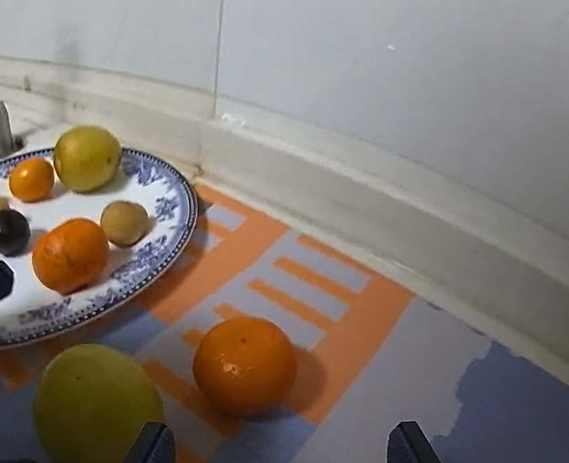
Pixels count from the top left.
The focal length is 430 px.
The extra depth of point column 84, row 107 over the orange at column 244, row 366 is 24 centimeters.
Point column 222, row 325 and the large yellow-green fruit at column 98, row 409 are 6 centimeters apart.
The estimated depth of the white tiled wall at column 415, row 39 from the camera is 22 centimeters.
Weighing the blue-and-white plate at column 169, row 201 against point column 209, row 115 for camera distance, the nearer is the blue-and-white plate at column 169, row 201.
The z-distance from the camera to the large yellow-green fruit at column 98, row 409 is 12 centimeters.
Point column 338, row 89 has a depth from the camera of 26 centimeters.
